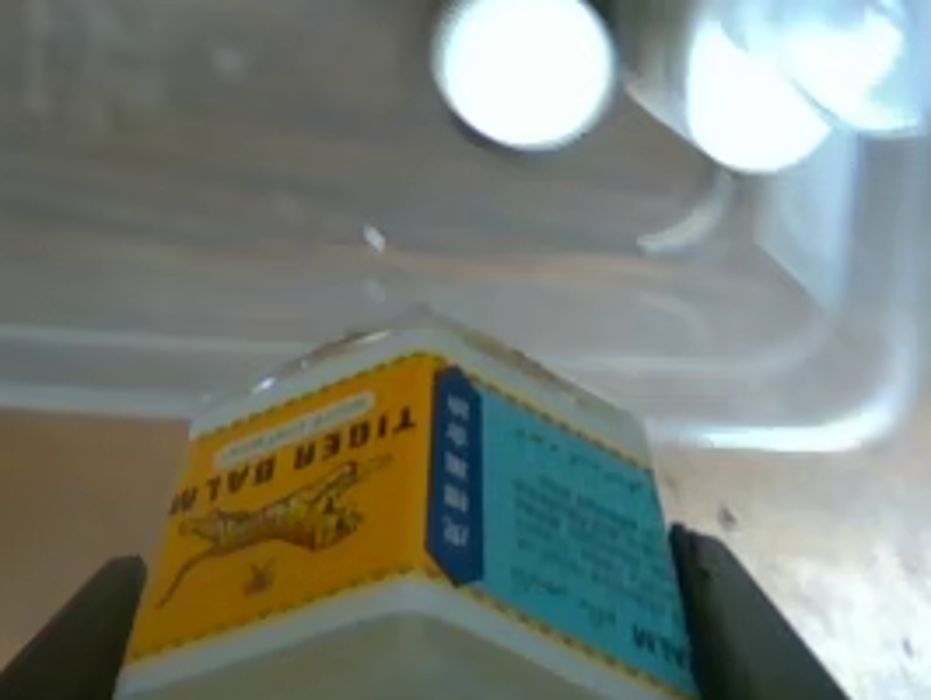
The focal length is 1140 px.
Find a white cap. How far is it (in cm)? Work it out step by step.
Location: (523, 43)
Edge pixels: (435, 59), (614, 59)
Apparent span = 614 - 435 = 179 px
Physical span ≈ 3.2 cm
Distance = focal length × physical span / apparent span = 1140 × 3.2 / 179 = 20.4 cm
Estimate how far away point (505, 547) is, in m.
0.08
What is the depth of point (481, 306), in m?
0.34
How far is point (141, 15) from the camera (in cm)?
32.7
